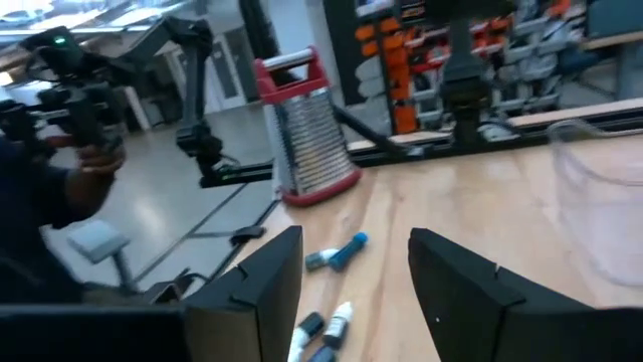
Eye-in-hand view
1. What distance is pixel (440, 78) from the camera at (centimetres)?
It's about 57.2 cm away.
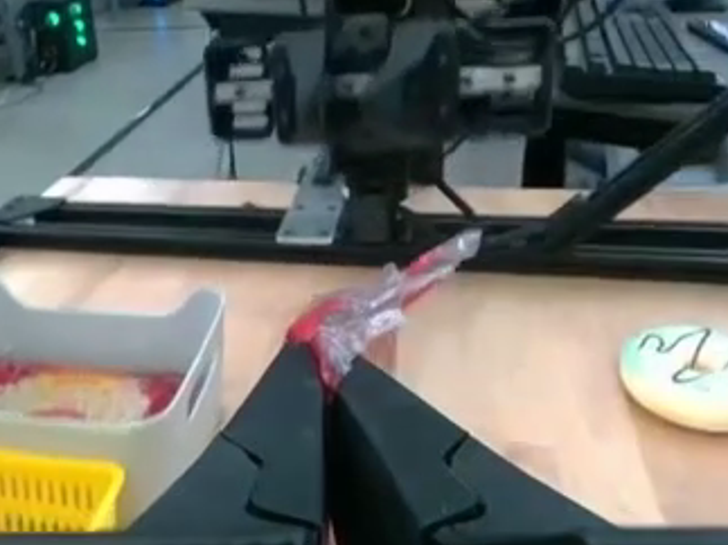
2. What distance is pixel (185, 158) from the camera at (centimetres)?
It's about 309.2 cm away.
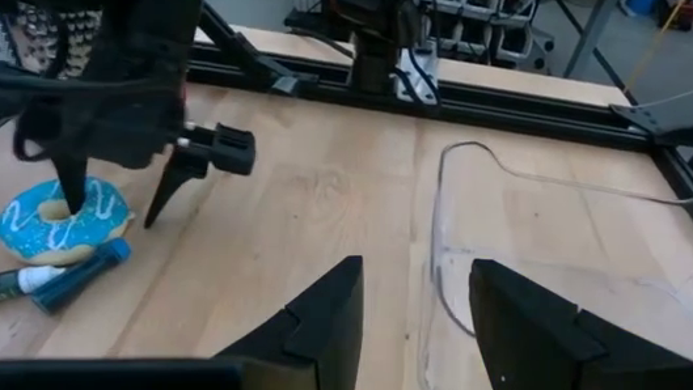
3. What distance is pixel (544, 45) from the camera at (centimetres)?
It's about 269.6 cm away.
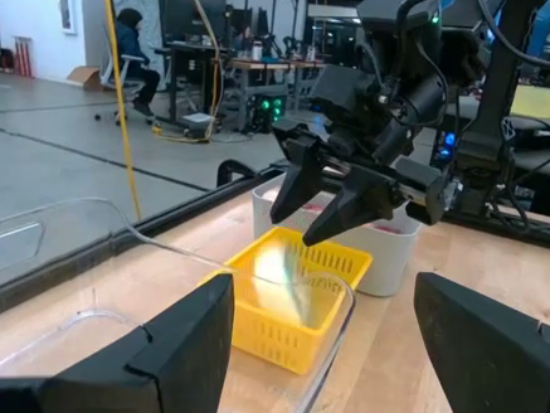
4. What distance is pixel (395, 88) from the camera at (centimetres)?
It's about 32.8 cm away.
